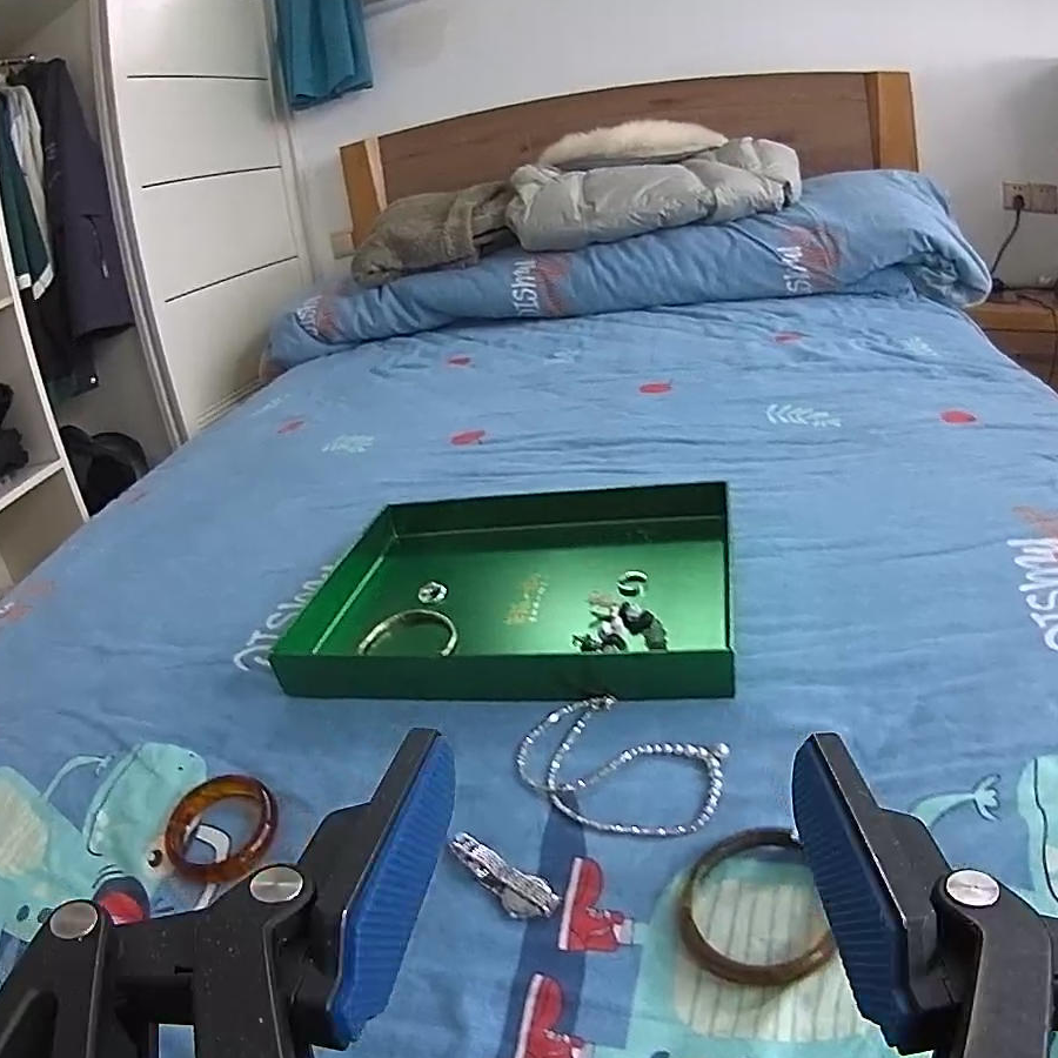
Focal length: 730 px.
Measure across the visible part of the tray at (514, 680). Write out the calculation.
Physical span: about 31.0 cm
Opposite edges: (305, 603), (732, 589)
Span in pixels = sqrt((732 - 305)^2 + (603 - 589)^2) = 427 px
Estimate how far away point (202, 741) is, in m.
0.419
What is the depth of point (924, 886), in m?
0.078
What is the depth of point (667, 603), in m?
0.493
